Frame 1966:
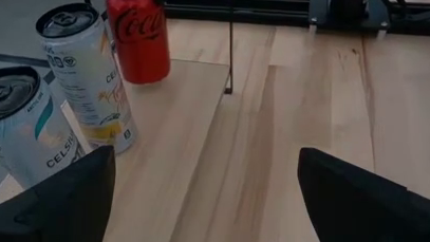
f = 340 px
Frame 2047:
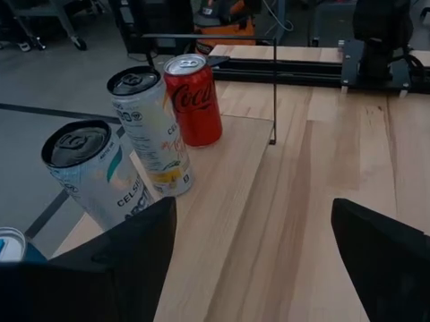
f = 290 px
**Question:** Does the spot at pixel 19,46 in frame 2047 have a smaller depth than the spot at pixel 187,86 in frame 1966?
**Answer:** no

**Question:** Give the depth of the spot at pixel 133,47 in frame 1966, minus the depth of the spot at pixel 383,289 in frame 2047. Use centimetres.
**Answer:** 29.7

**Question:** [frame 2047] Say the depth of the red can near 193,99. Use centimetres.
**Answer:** 37.8

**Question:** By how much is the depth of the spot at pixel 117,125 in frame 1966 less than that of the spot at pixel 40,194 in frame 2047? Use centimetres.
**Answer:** 144.2

